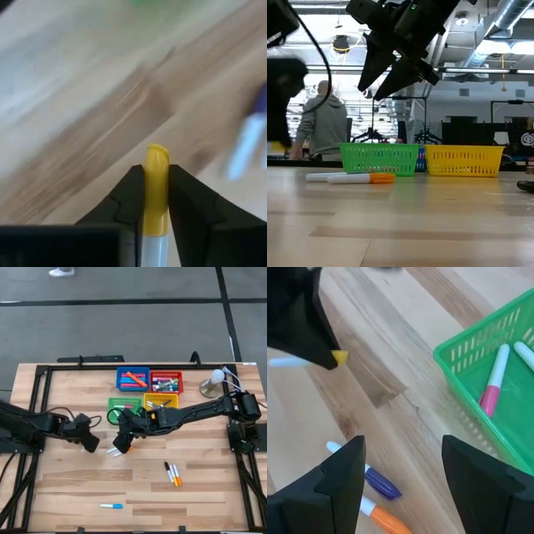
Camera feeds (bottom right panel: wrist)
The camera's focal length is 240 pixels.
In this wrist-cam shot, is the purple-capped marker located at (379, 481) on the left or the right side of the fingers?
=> Left.
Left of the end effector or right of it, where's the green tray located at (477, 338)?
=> Right.
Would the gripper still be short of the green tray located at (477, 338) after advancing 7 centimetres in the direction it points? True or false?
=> True.
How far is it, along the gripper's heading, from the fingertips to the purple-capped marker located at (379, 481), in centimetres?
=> 9 centimetres.
